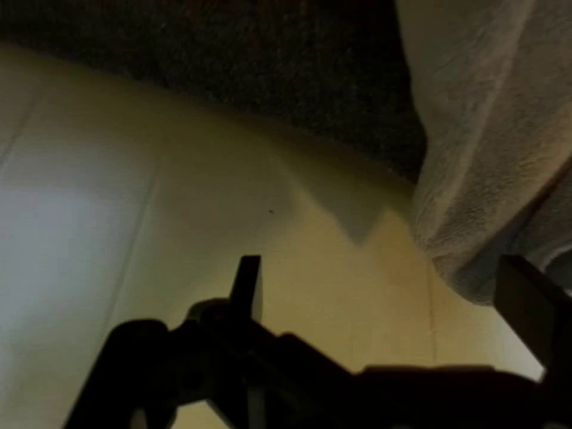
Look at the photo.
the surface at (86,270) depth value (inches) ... 10
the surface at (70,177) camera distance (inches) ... 11
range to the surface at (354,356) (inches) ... 12
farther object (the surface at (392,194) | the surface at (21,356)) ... surface at (392,194)
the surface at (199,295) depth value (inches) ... 11
